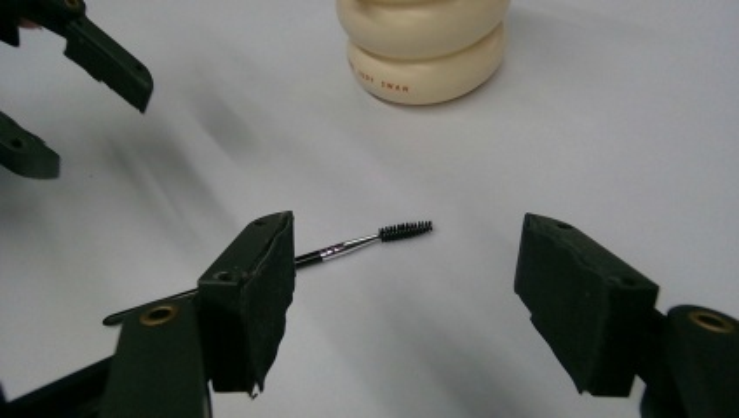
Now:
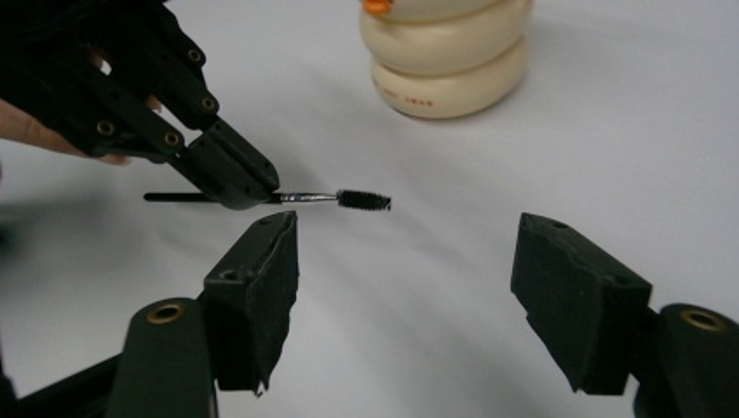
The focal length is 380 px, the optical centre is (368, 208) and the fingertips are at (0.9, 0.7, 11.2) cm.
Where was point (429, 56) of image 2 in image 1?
[406, 40]
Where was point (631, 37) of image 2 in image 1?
[608, 31]
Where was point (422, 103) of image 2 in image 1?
[398, 88]
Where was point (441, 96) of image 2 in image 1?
[417, 82]
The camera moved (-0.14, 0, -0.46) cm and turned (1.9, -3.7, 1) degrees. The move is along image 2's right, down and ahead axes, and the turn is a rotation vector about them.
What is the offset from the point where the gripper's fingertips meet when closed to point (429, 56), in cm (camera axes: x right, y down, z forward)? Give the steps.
In image 1: (406, 40)
Lens distortion: small
Corrected for the turn = (406, 40) rotated by (-1.9, 3.7, -1) degrees = (427, 53)
Parallax in y = 53 - 56 = -3 px, too small to triangulate
Depth by eye ≈ 20.3 cm
Right of the camera = (x - centre x) * depth / focal length = (429 - 368) * 20.3 / 380 = 3.3 cm
Down from the camera = (y - centre y) * depth / focal length = (56 - 208) * 20.3 / 380 = -8.1 cm
Offset = (right, down, depth) - fingertips = (3.3, -8.1, 20.3) - (0.9, 0.7, 11.2) = (2.4, -8.8, 9.1) cm
Between the fingers? no
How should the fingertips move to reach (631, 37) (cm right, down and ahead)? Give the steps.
In image 1: (608, 31)
Lens distortion: small
Corrected for the turn = (608, 31) rotated by (-1.9, 3.7, -1) degrees = (637, 34)
Parallax in x = 637 - 631 = 6 px, too small to triangulate
Depth by eye ≈ 25.3 cm
Right of the camera ≈ 17.7 cm
Down from the camera ≈ -11.6 cm
Offset = (right, down, depth) - fingertips = (17.7, -11.6, 25.3) - (0.9, 0.7, 11.2) = (16.8, -12.3, 14.1) cm
Between the fingers? no
